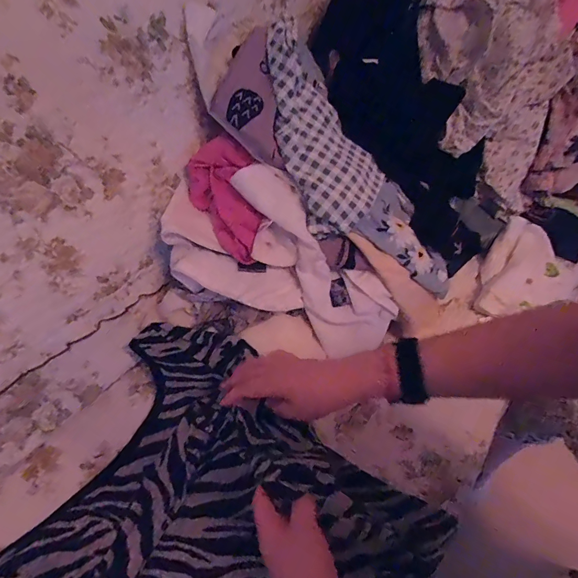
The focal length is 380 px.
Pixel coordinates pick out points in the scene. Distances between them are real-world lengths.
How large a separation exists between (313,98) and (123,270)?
0.38 m

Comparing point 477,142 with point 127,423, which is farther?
point 477,142

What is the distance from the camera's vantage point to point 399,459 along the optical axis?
52.3cm

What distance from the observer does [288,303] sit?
550 mm

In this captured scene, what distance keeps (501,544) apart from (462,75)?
2.783ft

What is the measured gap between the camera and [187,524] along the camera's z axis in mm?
462

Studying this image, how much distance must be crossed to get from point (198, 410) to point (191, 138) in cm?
39.5

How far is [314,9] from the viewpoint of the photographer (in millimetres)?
676

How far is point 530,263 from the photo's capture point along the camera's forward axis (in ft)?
2.33

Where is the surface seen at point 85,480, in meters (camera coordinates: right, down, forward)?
(-0.260, 0.244, 0.487)

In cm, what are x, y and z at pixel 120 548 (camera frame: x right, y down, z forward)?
(-19.5, 29.9, 44.1)

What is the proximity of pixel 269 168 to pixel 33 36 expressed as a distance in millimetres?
296

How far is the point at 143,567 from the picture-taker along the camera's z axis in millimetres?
432

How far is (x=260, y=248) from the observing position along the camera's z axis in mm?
531

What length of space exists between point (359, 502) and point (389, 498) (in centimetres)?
4.2

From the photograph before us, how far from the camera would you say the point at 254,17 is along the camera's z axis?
594 mm

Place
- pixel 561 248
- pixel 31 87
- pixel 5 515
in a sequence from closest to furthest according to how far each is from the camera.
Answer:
pixel 31 87
pixel 5 515
pixel 561 248

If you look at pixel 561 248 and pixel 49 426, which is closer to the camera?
pixel 49 426

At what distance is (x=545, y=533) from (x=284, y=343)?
1.976ft

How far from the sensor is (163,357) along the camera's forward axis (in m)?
0.54

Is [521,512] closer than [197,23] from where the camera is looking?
No

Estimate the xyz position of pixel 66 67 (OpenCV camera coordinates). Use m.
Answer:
(-0.251, -0.249, 0.430)

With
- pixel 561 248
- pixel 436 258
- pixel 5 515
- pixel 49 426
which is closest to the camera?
pixel 5 515
